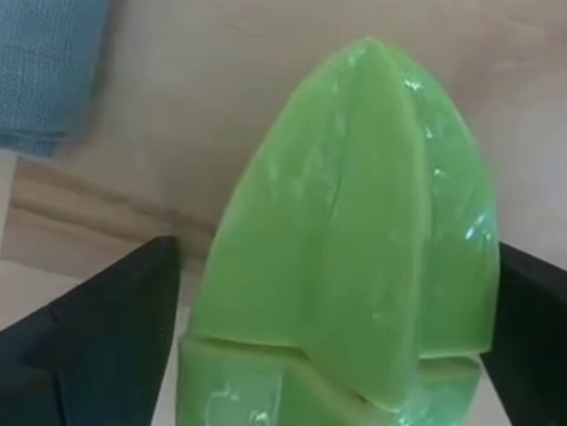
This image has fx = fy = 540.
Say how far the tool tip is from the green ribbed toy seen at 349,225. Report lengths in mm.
35 mm
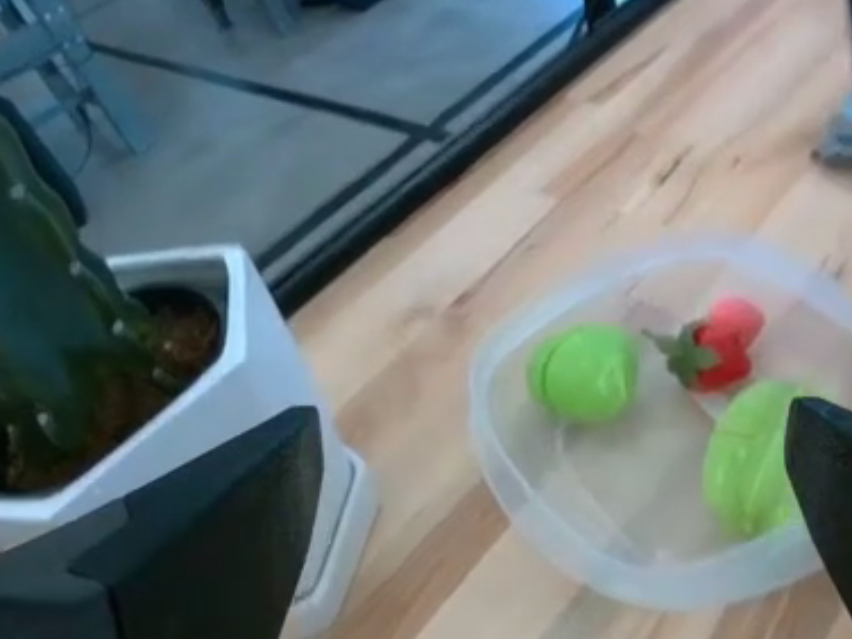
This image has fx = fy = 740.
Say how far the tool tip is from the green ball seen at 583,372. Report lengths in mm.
233 mm
